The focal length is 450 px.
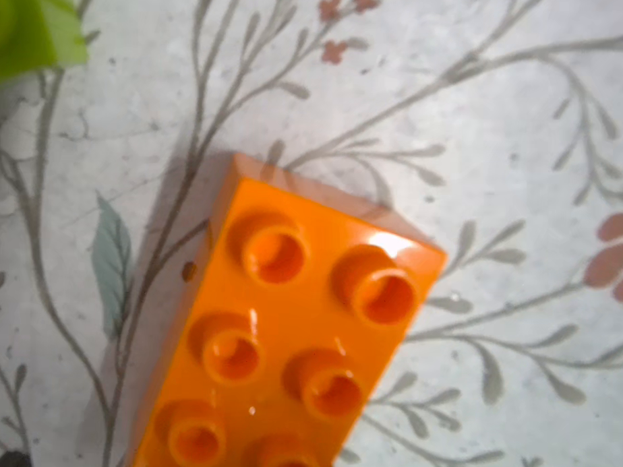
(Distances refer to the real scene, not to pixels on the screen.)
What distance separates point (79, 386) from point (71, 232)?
0.032 m

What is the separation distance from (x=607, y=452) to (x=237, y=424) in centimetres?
7.4

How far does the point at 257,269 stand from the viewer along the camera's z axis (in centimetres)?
6.7

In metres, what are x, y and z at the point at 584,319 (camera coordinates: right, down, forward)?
(0.046, 0.014, 0.101)

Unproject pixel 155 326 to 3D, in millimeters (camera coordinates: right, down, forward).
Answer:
(-31, 18, 86)

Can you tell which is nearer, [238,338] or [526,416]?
[238,338]

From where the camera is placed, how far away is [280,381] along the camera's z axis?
2.99 inches

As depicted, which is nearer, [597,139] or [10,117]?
[10,117]

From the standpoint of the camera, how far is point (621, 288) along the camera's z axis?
101mm

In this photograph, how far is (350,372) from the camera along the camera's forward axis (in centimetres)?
7.5

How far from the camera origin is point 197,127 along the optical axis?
0.075m

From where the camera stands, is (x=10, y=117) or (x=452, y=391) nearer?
(x=10, y=117)

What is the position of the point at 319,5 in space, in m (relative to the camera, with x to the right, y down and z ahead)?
(0.001, -0.034, 0.074)

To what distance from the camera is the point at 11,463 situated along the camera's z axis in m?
0.071

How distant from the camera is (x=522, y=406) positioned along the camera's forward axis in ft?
0.340

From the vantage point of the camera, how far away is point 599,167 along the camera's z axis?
92 millimetres

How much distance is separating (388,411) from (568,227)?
0.146ft

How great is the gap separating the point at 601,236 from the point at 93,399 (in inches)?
3.87

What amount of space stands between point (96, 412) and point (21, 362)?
1.9 centimetres

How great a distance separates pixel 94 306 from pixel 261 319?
0.114 feet

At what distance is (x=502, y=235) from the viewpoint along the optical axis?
93 mm
